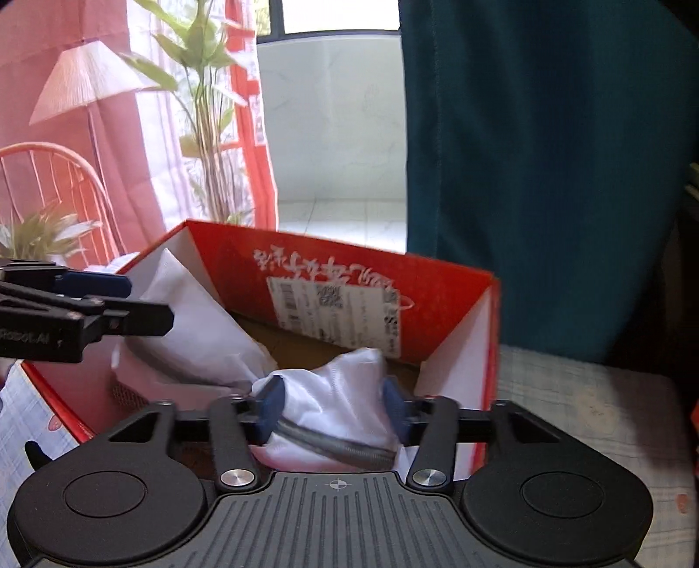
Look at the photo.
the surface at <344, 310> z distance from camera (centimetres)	29.1
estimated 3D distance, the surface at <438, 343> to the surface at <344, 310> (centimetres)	8.8
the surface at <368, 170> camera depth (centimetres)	178.5
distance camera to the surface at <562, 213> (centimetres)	23.2
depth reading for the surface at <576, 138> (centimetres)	18.3
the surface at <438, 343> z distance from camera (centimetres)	26.9
